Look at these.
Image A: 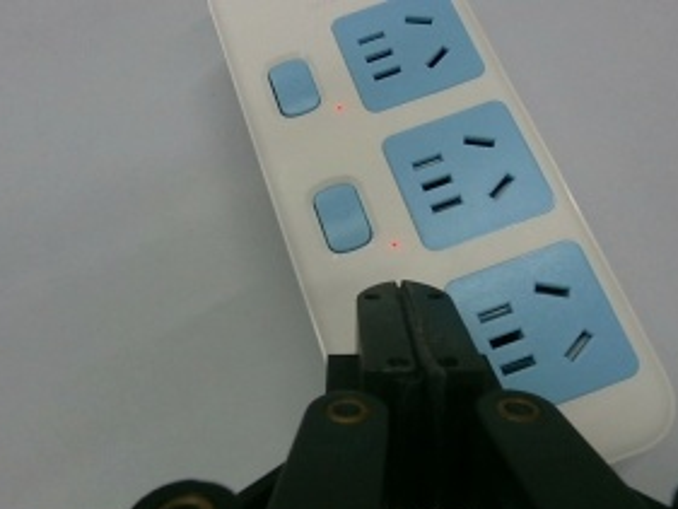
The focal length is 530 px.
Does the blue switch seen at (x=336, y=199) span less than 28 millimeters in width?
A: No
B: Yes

B

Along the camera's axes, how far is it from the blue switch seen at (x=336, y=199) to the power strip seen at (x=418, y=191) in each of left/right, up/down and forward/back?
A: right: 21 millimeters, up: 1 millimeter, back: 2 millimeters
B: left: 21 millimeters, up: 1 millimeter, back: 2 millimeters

A

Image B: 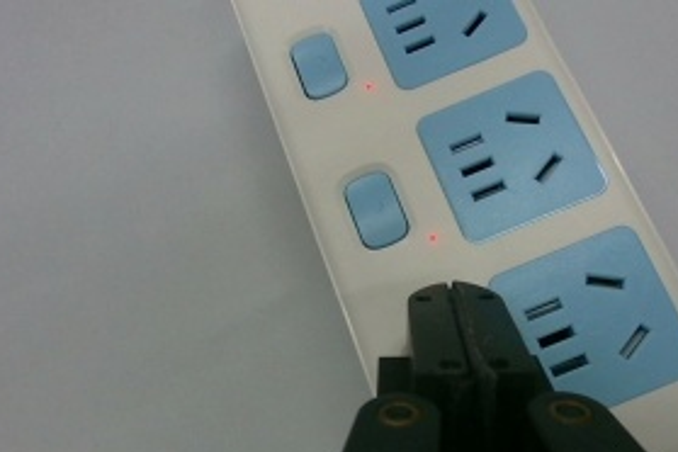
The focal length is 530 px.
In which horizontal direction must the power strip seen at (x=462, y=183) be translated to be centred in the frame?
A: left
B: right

A

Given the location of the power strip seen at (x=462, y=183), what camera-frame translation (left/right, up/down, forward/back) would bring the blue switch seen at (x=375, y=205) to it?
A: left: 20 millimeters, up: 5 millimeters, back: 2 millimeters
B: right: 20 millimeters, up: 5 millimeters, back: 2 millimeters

B

